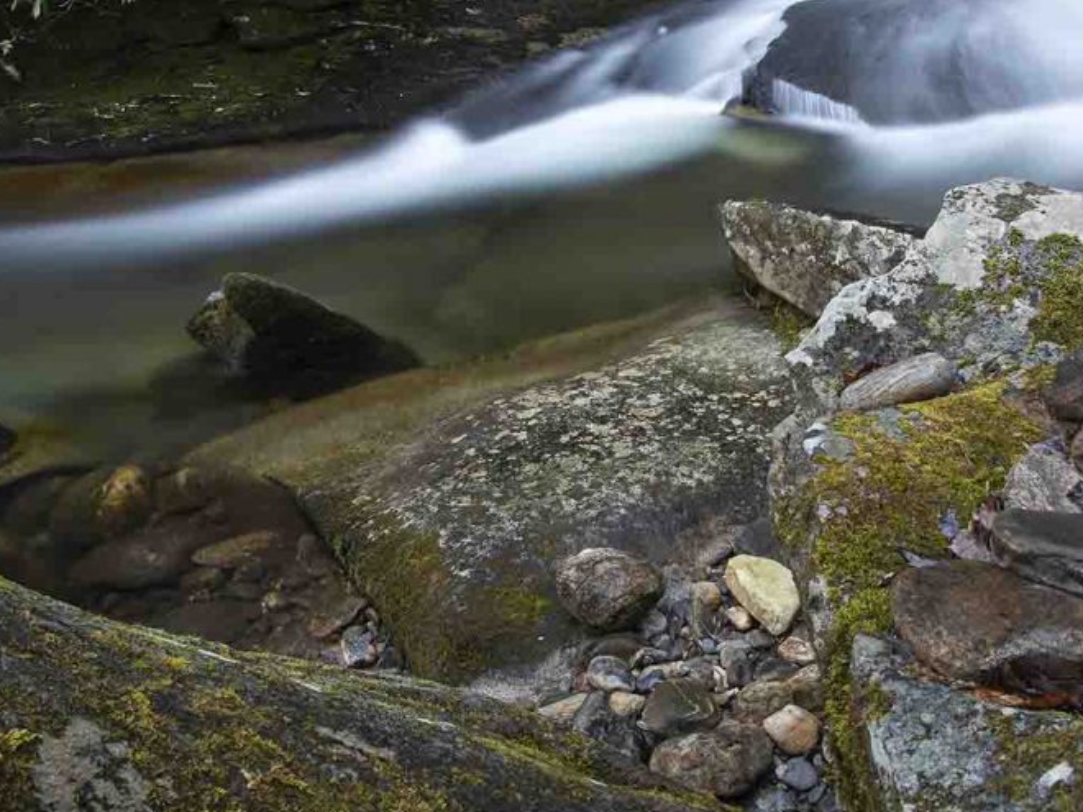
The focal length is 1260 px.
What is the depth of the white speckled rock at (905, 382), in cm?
302.5
